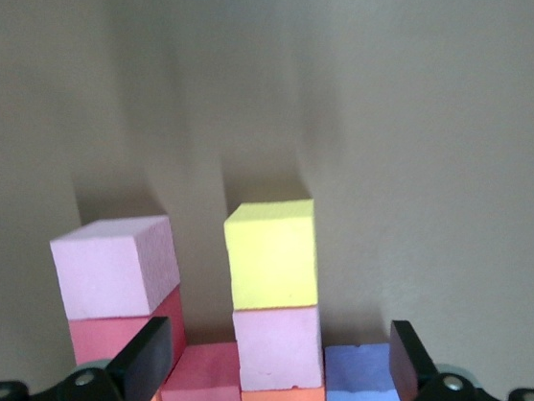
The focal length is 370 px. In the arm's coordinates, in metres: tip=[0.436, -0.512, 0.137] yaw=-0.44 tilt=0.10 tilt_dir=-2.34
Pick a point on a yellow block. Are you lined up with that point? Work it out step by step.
Yellow block: at (271, 253)
Where the gripper would land: (293, 269)
Error right in the image: about -0.014 m
Error up in the image: about 0.011 m
Image right, in the arm's axes = (cos(yaw), sin(yaw)) = (cos(-0.44), sin(-0.44)) = (0.905, -0.426)
Image up, in the arm's axes = (-sin(yaw), cos(yaw)) = (0.426, 0.905)
Move = error right * image right + error up * image up = -0.014 * (0.905, -0.426) + 0.011 * (0.426, 0.905) = (-0.008, 0.016) m
Goal = tip + move = (0.436, -0.512) + (-0.008, 0.016) = (0.428, -0.496) m
Length of the move = sqrt((-0.008)^2 + 0.016^2) = 0.018 m
Lined up (within 0.02 m)? 0.018 < 0.02, so yes
